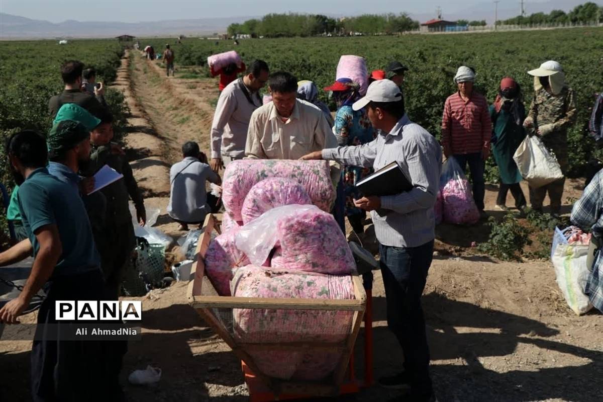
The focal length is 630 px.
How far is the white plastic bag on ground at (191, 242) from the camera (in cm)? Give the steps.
Opposite edges: (195, 229), (186, 259)
True size: about 30.1 cm
Size in the image = sqrt((195 - 186)^2 + (259 - 229)^2) = 31 px
Distance from the camera = focal length * true size / size in the image = 630 * 30.1 / 31 = 611.7 cm
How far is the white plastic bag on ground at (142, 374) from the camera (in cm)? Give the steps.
Opposite edges: (128, 381), (161, 370)
True size: about 22.3 cm
Size in the image = sqrt((161 - 128)^2 + (381 - 370)^2) = 35 px
Distance from the camera = focal length * true size / size in the image = 630 * 22.3 / 35 = 401.4 cm
